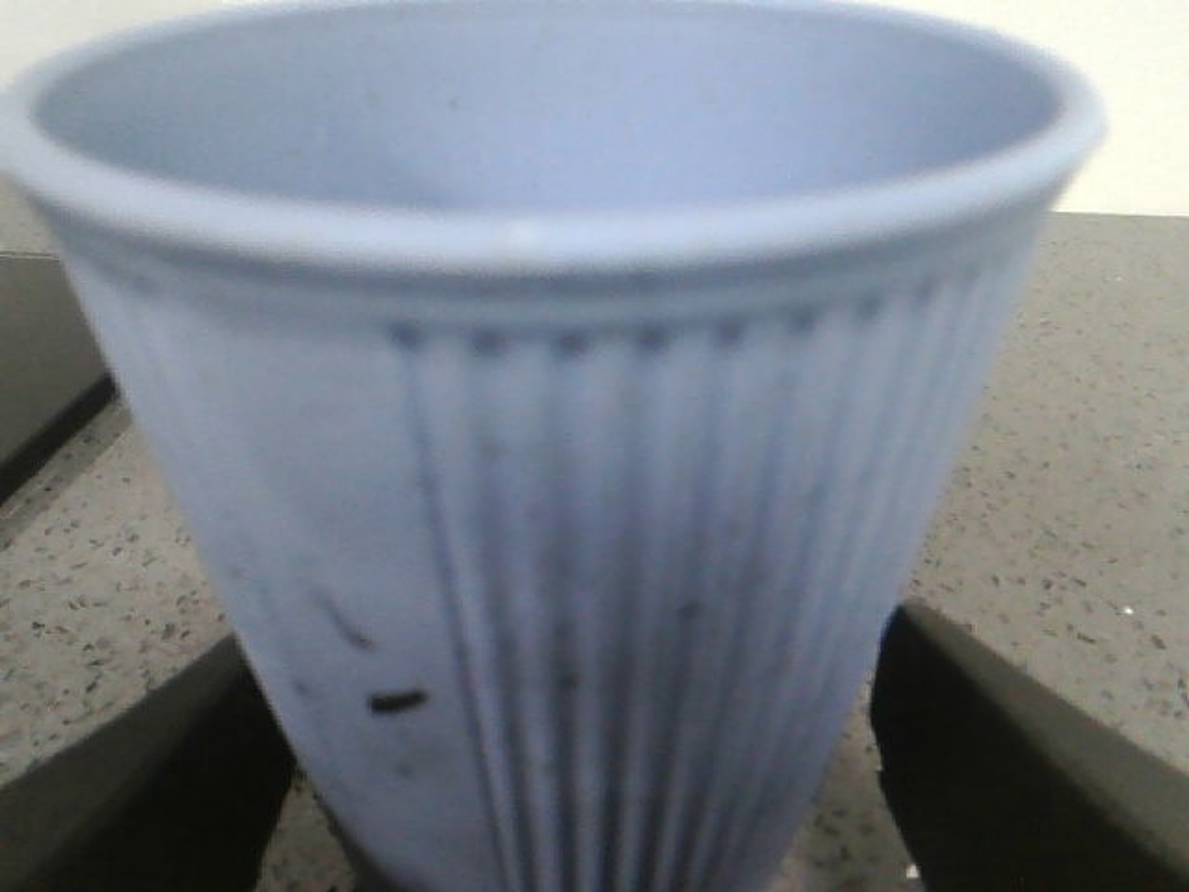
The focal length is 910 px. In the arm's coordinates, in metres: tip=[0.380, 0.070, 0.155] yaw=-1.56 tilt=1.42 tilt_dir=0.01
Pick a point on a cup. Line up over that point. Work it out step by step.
Cup: pixel (560, 428)
Going straight down, the gripper lands at: (617, 843)
Error right in the picture: about 0.000 m
Error up in the picture: about -0.039 m, ignoring height (the point only appears above the landing spot because of the viewpoint)
Picture right, in the arm's axes = (cos(yaw), sin(yaw)) = (cos(-1.56), sin(-1.56)) = (0.011, -1.000)
Picture up, in the arm's axes = (-sin(yaw), cos(yaw)) = (1.000, 0.011)
Move = error right * picture right + error up * picture up = 0.000 * (0.011, -1.000) + (-0.039) * (1.000, 0.011) = (-0.039, 0.000) m
New position = tip + move = (0.380, 0.070) + (-0.039, 0.000) = (0.341, 0.070) m
Length of the move = sqrt((-0.039)^2 + 0.000^2) = 0.039 m
Lined up before the move (within 0.02 m)? 0.039 >= 0.02, so no
